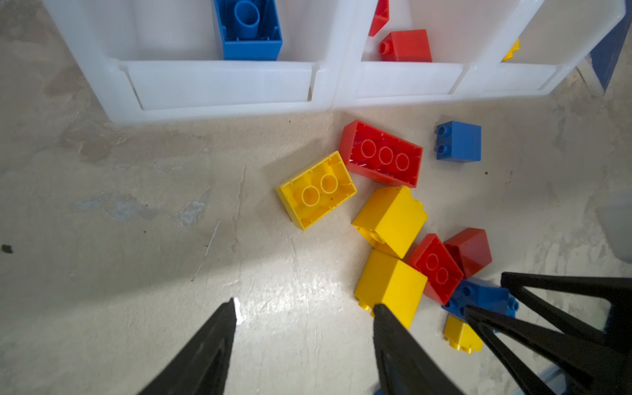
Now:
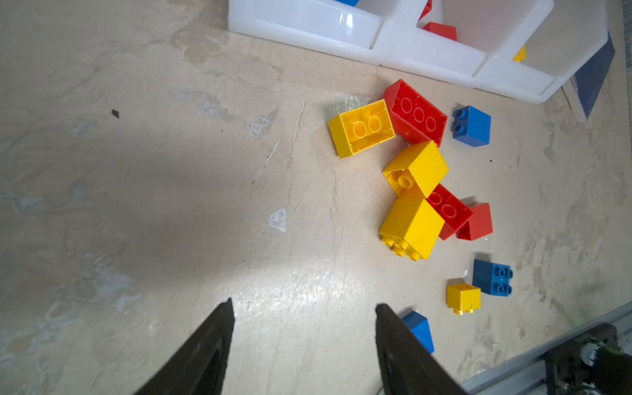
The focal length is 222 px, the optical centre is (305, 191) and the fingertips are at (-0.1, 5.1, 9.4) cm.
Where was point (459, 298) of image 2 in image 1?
[459, 331]
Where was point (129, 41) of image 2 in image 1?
[8, 158]
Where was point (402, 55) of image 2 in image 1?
[351, 96]
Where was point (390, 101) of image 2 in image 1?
[346, 151]
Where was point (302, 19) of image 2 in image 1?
[207, 93]
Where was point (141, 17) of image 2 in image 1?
[17, 124]
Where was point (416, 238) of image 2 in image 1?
[395, 305]
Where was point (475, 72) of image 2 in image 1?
[452, 88]
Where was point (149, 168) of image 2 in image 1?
[61, 300]
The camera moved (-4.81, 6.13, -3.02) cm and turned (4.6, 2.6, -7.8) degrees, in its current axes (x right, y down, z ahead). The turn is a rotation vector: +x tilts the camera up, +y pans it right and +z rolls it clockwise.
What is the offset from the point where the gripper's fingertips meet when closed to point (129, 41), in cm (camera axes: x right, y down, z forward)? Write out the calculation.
Same point in image 1: (8, 158)
Lens distortion: small
Corrected for the turn = (8, 158) rotated by (-4.6, -2.6, 7.8) degrees = (-10, 132)
Parallax in x = -10 - 129 = -139 px
Pixels from centre = -10 - 305 = -315 px
Depth = (focal length × move right - pixels from centre × move ahead) / parallax = (222 × (-4.81) - (-315) × (-3.02)) / (-139) = (-1067.82 - 951.3) / (-139) = -2019.12 / (-139) = 14.5 cm
Right of the camera ≈ -11.5 cm
Down from the camera ≈ -9.2 cm
From the fingertips = (right, down, depth) - fingertips = (-11.5, -9.2, 14.5) - (-0.1, 5.1, 9.4) = (-11.4, -14.3, 5.1) cm
Would the fingertips close on that exact spot? no
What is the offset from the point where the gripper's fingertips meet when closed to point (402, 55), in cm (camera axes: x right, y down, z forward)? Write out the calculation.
Same point in image 1: (351, 96)
Lens distortion: small
Corrected for the turn = (351, 96) rotated by (-4.6, -2.6, 7.8) degrees = (350, 123)
Parallax in y = 123 - 55 = 68 px
Pixels from centre = 123 - 191 = -68 px
Depth = (focal length × move down - pixels from centre × move ahead) / parallax = (222 × 6.13 - (-68) × (-3.02)) / 68 = (1360.86 - 205.36) / 68 = 1155.5 / 68 = 17.0 cm
Right of the camera ≈ 7.5 cm
Down from the camera ≈ -9.7 cm
From the fingertips = (right, down, depth) - fingertips = (7.5, -9.7, 17.0) - (-0.1, 5.1, 9.4) = (7.6, -14.8, 7.6) cm
Would the fingertips close on that exact spot? no
